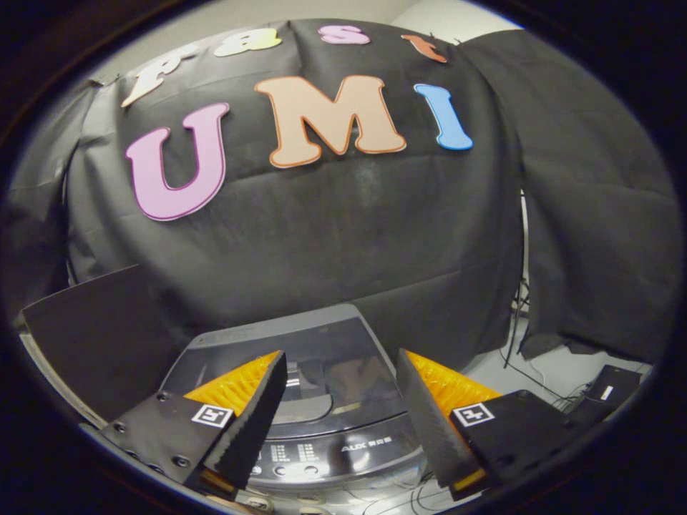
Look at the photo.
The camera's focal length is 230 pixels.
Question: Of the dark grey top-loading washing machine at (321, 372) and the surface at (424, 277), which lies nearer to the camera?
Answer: the dark grey top-loading washing machine at (321, 372)

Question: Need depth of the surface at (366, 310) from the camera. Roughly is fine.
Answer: 563 millimeters

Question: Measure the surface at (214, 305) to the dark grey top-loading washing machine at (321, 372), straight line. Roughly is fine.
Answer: 341 millimeters

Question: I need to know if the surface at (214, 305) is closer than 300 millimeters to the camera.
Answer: no

